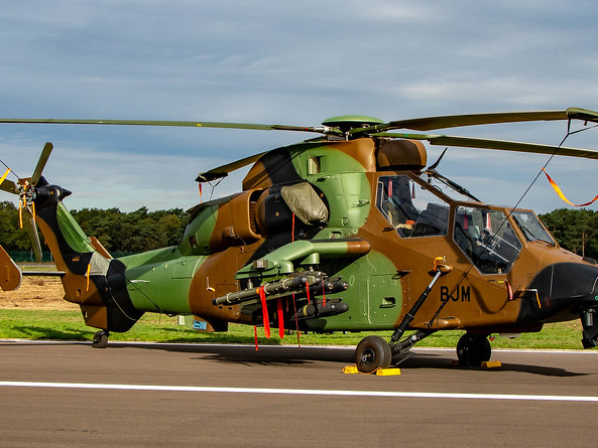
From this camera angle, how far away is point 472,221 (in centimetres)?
1298

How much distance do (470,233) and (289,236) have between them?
345 cm

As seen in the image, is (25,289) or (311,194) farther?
(25,289)

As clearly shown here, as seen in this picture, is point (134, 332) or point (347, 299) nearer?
point (347, 299)

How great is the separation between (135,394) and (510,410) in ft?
15.7

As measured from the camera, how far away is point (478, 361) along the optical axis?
1430 centimetres

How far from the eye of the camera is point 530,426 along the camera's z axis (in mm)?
8152

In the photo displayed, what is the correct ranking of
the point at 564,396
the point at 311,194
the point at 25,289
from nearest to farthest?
the point at 564,396 < the point at 311,194 < the point at 25,289

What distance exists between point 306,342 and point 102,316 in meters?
4.98

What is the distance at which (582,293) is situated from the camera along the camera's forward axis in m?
11.6

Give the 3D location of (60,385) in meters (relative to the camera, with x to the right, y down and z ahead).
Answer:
(-3.37, 2.28, 11.65)

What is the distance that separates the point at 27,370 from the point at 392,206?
6598 millimetres

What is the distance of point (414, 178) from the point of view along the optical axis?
539 inches

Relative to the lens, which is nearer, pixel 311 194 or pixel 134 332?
pixel 311 194

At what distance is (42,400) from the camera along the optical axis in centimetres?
1015

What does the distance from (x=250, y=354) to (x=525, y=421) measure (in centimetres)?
898

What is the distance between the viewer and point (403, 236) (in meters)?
13.6

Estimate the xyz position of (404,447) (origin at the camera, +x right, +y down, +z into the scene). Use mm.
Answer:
(938, 1982, 7178)

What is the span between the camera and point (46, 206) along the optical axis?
1994 cm

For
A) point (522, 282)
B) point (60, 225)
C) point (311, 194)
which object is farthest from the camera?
point (60, 225)

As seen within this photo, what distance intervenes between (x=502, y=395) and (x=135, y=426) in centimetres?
479

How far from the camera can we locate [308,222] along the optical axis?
14443 mm

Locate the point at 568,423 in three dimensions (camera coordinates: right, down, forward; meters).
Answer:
(2.78, 2.06, 8.30)
